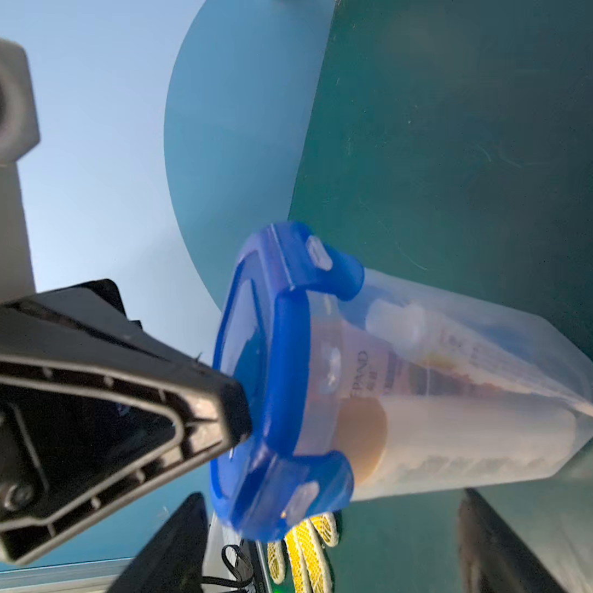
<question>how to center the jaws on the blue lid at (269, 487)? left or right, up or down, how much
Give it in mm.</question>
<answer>left 15 millimeters, then up 5 millimeters</answer>
